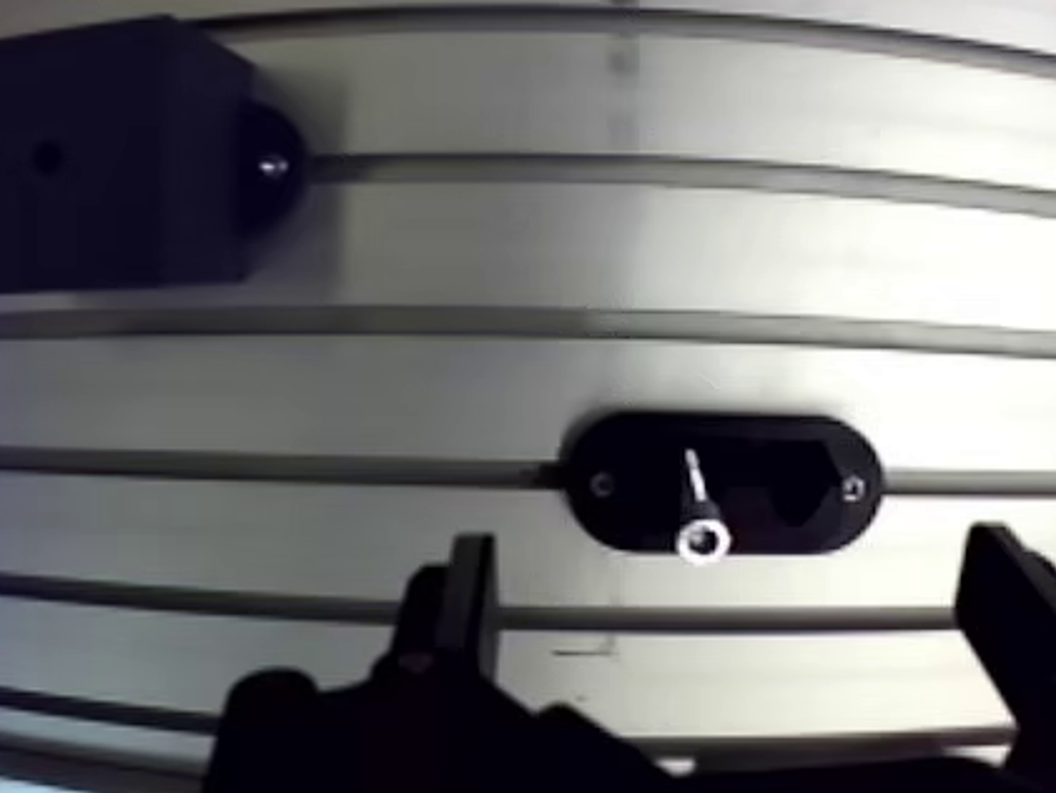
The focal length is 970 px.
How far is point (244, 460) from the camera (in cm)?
32.2
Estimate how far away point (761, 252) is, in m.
0.301
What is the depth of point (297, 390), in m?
0.311
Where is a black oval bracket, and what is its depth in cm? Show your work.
Position in the image: (783, 475)
Edges: (565, 483), (883, 492)
Size in the image = √((883 − 565)² + (492 − 483)²) = 318 px
Real size ≈ 10.4 cm
Depth = focal length × real size ÷ size in the image = 970 × 10.4 ÷ 318 = 31.7 cm
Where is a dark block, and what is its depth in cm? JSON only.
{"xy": [94, 106], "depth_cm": 22.6}
